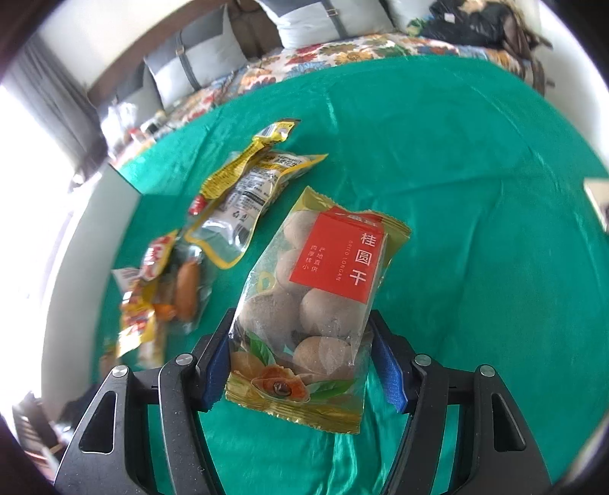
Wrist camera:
the red label at pixel (339, 255) distance from viewpoint: 4.0 inches
the surface at (246, 63) distance from viewpoint: 34.6 inches
the surface at (348, 69) distance from viewpoint: 13.9 inches
the surface at (182, 158) distance from viewpoint: 14.7 inches
the surface at (316, 166) distance from viewpoint: 9.3 inches
